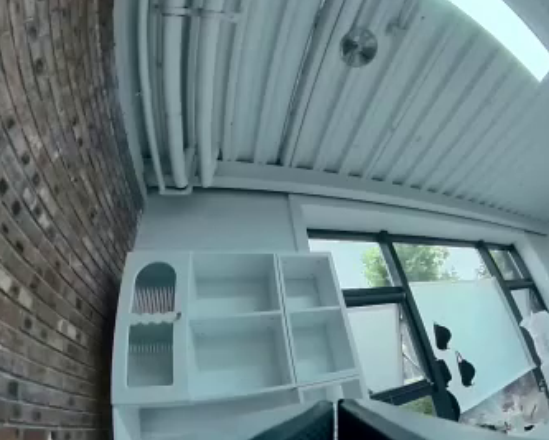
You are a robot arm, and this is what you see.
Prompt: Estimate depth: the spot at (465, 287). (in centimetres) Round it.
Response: roughly 213 cm

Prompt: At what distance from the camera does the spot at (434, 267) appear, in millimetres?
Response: roughly 2259 mm

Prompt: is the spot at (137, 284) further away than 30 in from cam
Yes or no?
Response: yes

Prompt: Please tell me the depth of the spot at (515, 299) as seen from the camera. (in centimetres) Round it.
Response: roughly 214 cm

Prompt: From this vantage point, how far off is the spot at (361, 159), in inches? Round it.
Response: roughly 82 in

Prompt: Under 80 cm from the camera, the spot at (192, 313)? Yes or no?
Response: no

